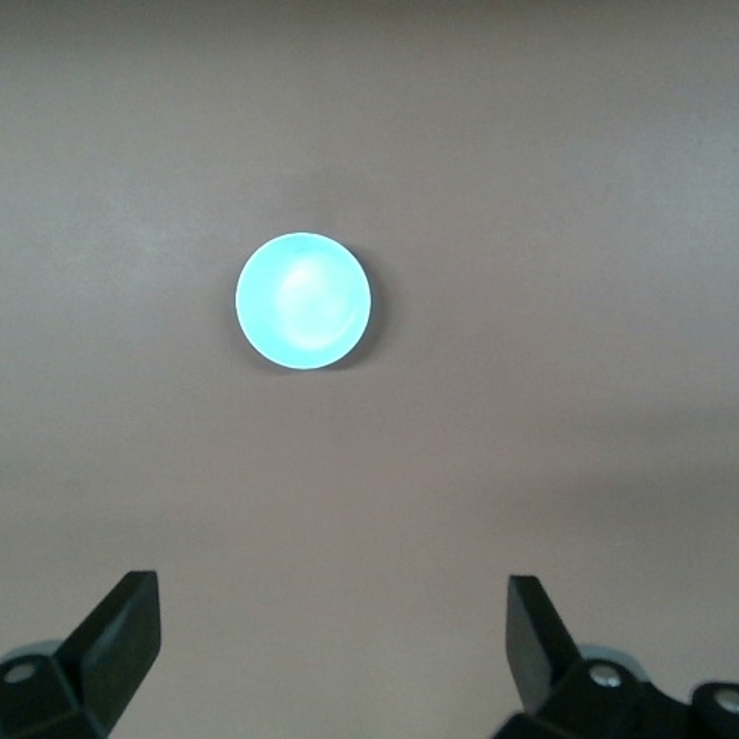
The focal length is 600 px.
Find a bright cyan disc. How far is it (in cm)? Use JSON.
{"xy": [304, 299], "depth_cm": 56.6}
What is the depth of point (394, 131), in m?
0.548
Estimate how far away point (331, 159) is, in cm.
55.4
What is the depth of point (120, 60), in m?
0.550
